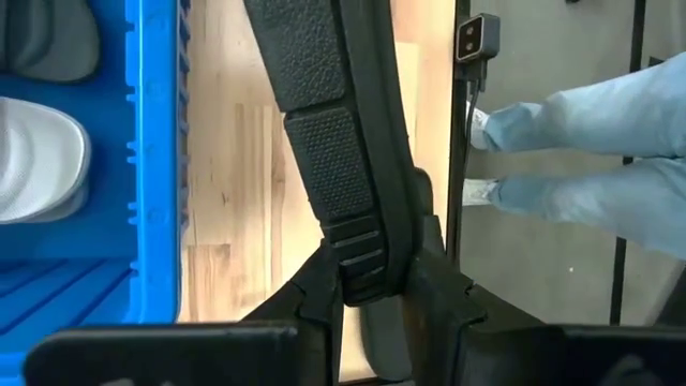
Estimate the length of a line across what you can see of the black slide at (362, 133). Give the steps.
Physical size ≈ 2.8 cm
Edge pixels: (295, 155), (403, 120)
Size in pixels = √((403 − 295)² + (155 − 120)²) = 114 px
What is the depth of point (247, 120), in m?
0.383
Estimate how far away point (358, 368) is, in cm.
44.3
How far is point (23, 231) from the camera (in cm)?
28.8
